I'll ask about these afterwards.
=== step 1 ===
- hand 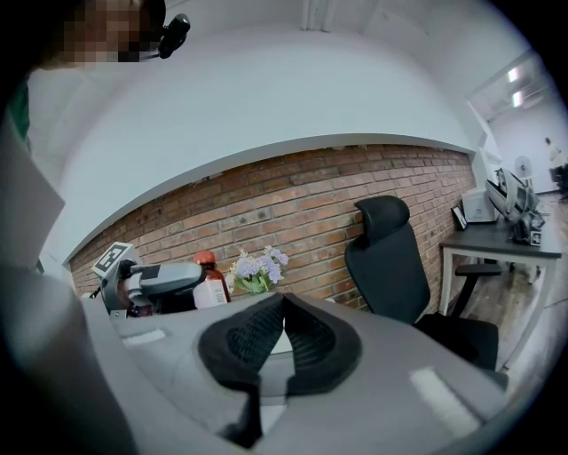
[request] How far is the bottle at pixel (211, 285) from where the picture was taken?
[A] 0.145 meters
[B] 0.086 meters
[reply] A
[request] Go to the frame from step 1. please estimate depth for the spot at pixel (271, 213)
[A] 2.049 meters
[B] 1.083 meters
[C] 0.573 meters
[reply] C
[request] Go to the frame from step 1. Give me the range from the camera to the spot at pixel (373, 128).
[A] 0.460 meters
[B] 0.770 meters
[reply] A
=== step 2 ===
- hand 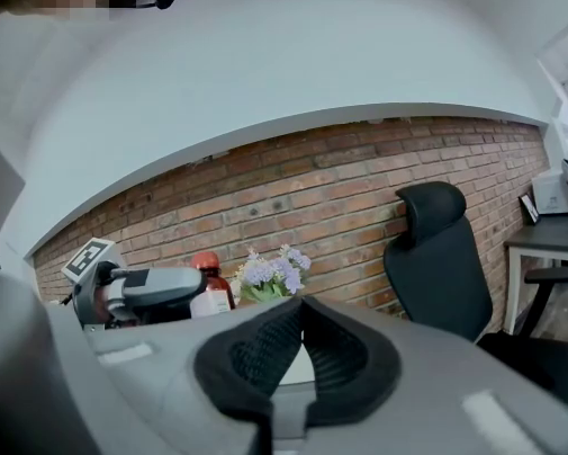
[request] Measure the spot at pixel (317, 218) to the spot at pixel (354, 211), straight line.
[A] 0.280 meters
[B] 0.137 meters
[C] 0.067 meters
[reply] B
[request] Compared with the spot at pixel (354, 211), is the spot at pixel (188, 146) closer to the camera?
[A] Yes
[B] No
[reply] A
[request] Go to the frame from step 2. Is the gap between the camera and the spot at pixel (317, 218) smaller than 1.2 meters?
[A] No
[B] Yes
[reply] B
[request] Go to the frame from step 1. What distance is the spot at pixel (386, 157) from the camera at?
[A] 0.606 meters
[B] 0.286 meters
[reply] A
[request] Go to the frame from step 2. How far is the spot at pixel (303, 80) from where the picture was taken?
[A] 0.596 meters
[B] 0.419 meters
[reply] B
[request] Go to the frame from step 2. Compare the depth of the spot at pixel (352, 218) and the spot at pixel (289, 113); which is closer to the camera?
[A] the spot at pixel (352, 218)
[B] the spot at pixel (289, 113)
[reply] B
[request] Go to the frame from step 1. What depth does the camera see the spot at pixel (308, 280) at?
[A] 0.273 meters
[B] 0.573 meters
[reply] B
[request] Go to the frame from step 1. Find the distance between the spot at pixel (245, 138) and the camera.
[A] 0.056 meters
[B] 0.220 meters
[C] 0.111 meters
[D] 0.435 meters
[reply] D
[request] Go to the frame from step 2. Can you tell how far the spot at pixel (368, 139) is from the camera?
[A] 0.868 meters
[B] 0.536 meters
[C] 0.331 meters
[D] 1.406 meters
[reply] B
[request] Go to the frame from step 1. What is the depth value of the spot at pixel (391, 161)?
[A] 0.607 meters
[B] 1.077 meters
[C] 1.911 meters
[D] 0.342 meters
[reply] A
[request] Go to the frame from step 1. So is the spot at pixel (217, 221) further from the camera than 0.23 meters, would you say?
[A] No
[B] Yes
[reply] B
